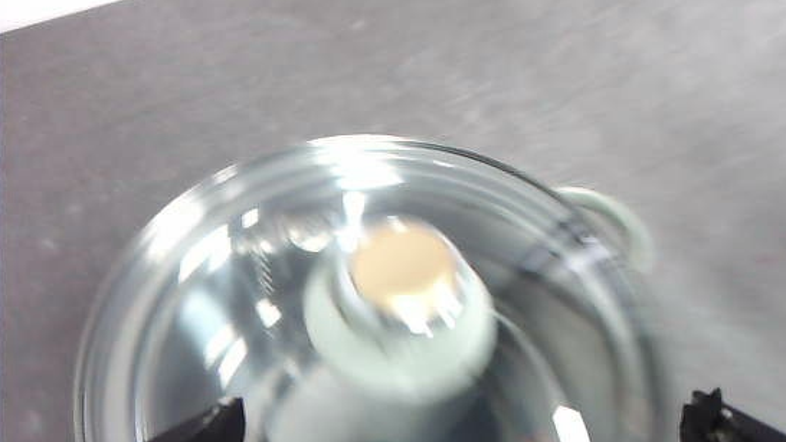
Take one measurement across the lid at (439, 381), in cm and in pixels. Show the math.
True size ≈ 24.4 cm
Endpoints: (75, 381), (667, 381)
Size in pixels = 667 - 75 = 592 px
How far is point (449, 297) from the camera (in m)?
0.237
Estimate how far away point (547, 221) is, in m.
0.341
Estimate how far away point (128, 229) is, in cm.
45.9
